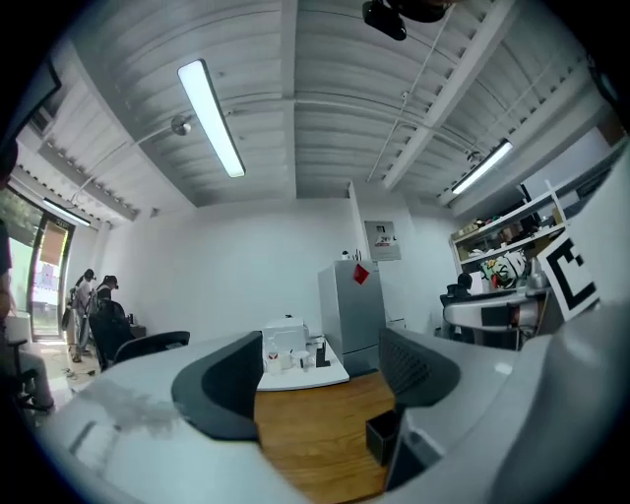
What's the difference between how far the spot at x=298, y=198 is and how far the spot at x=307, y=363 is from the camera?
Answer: 1.34 meters
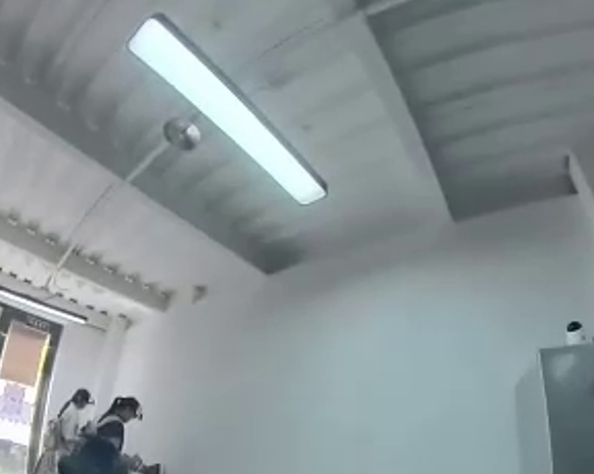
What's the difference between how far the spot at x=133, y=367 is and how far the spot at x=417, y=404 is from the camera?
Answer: 2.37 meters
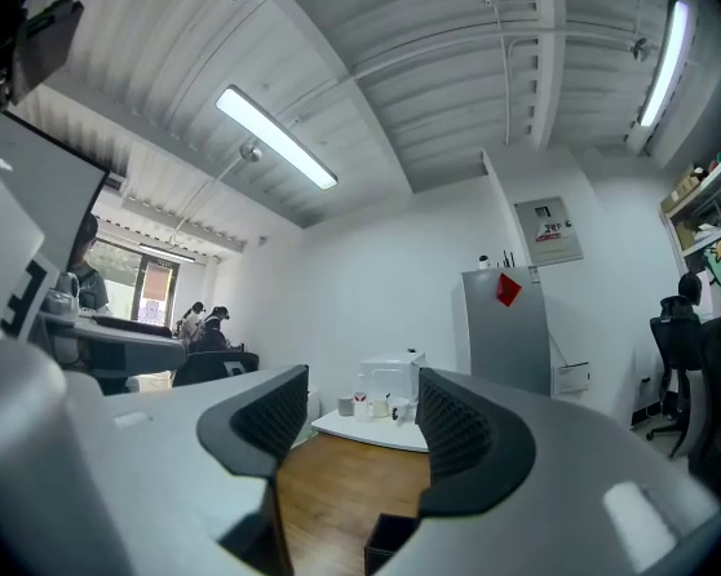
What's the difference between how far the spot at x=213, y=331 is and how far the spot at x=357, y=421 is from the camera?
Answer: 0.63 meters
